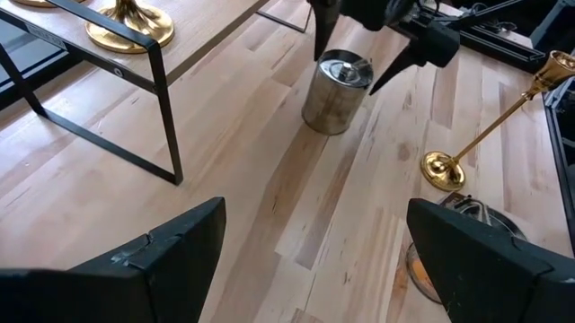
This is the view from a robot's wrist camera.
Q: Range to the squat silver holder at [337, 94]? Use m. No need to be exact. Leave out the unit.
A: 0.37
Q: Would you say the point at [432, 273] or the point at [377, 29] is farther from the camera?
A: point at [377, 29]
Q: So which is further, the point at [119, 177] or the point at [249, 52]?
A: point at [249, 52]
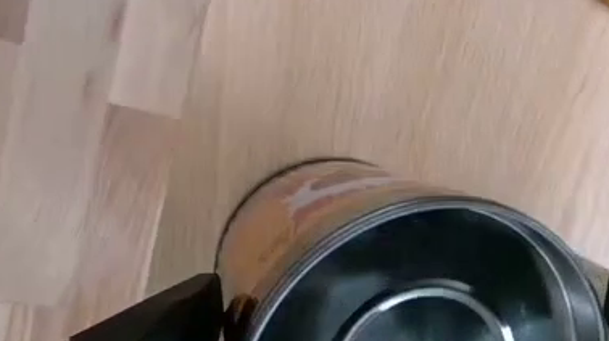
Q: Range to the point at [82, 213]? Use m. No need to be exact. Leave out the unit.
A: 0.31
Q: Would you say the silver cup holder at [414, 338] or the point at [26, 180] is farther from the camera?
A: point at [26, 180]
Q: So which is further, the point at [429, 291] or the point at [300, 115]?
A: point at [300, 115]
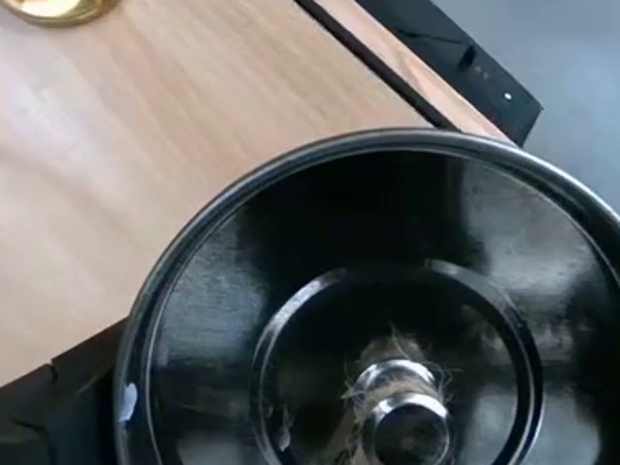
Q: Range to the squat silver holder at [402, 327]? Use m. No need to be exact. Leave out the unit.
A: 0.07
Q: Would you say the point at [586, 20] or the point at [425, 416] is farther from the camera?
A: point at [586, 20]
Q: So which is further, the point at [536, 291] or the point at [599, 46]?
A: point at [599, 46]
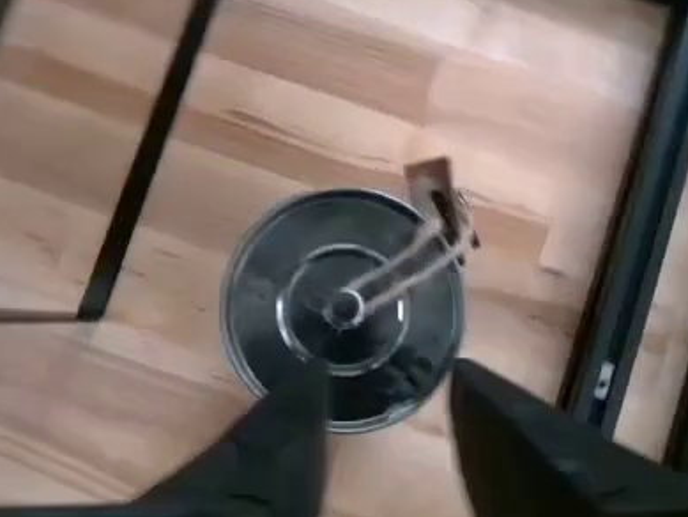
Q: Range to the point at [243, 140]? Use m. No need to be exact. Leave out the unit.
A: 0.28
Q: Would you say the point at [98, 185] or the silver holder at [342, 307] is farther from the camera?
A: point at [98, 185]
